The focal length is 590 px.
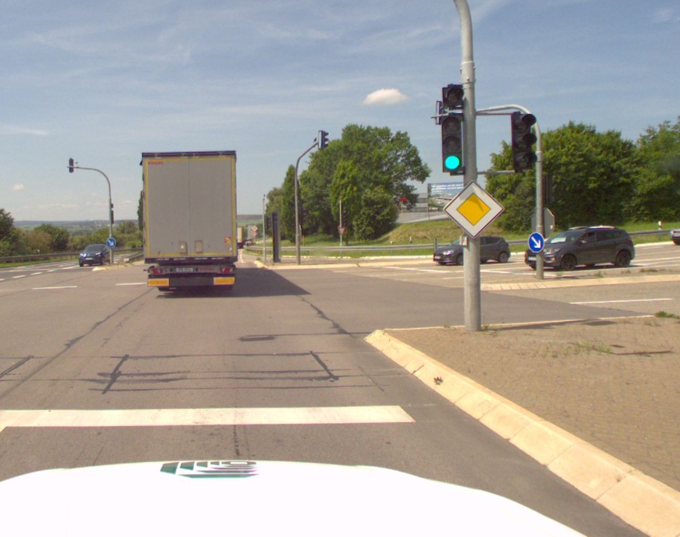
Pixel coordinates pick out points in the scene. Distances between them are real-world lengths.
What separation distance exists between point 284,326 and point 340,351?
8.42 feet

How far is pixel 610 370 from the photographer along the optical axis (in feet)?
22.0

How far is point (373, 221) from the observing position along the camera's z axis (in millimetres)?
59510

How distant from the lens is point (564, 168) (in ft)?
178

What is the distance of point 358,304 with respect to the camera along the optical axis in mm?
14426

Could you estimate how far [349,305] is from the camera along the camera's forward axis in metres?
14.3

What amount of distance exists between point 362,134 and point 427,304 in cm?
5747

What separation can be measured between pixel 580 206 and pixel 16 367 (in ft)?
180

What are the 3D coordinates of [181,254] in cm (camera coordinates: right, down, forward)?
(-423, -35, 1499)

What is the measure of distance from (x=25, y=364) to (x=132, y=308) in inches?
253

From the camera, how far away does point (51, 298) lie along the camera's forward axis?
15312mm

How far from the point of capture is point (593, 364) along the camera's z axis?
7029mm

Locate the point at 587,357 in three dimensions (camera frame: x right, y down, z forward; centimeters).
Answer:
(260, 96, 743)

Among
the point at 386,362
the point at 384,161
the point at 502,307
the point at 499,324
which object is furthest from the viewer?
the point at 384,161

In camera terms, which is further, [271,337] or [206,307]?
[206,307]

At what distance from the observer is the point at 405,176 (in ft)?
239

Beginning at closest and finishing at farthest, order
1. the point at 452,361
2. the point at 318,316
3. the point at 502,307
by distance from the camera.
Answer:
the point at 452,361 → the point at 318,316 → the point at 502,307

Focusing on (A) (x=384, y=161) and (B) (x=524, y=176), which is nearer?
(B) (x=524, y=176)

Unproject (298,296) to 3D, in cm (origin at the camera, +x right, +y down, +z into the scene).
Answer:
(-128, 78, 1637)

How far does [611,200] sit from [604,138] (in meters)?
5.54

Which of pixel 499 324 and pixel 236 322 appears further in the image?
pixel 236 322

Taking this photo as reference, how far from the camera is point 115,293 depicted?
1698cm

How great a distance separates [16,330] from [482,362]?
7.70m
